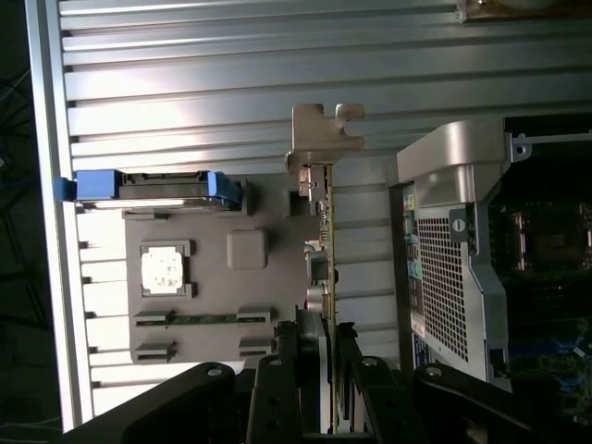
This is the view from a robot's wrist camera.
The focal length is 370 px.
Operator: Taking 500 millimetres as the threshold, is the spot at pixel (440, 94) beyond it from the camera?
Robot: nope
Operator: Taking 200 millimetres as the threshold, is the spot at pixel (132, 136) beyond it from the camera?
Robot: yep
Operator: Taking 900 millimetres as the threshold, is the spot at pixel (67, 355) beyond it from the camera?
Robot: nope
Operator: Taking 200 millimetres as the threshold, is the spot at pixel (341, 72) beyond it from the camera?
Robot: yep
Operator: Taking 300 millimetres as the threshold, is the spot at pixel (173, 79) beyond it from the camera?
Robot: yep
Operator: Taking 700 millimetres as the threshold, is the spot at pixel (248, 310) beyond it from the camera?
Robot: nope
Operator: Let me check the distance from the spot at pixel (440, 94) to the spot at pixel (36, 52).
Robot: 465 millimetres
